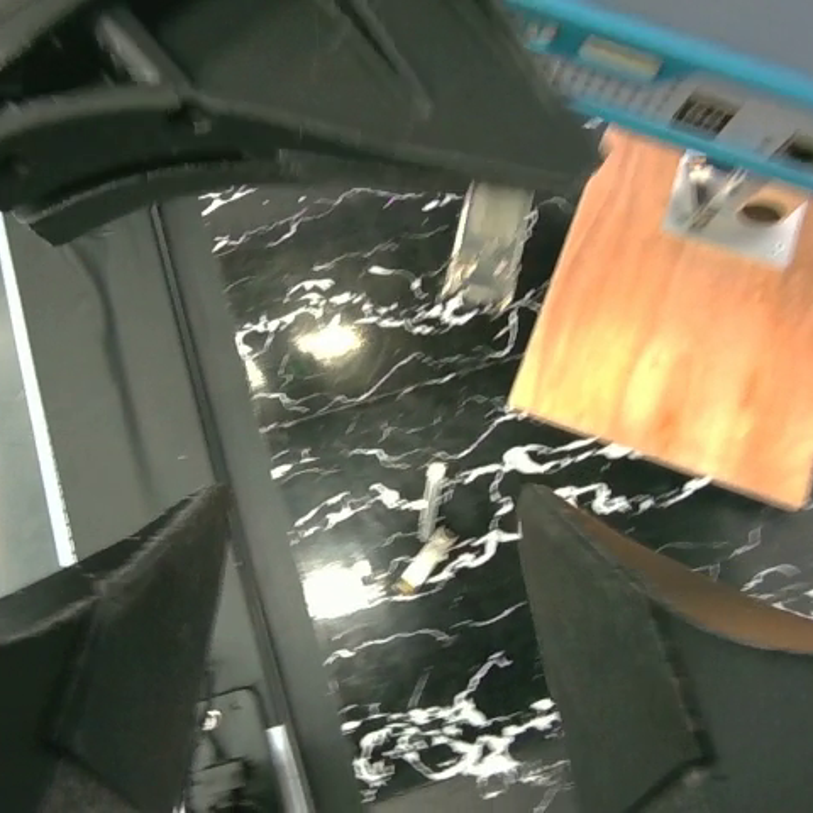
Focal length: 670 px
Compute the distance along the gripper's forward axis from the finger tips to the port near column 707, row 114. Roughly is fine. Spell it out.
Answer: One hundred thirty-two millimetres
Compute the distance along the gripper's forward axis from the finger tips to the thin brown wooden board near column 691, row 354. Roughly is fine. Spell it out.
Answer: Two hundred seventy-one millimetres
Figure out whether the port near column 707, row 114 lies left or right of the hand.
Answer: Right
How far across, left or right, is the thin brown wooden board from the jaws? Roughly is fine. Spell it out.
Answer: Two hundred thirty-six millimetres to the right
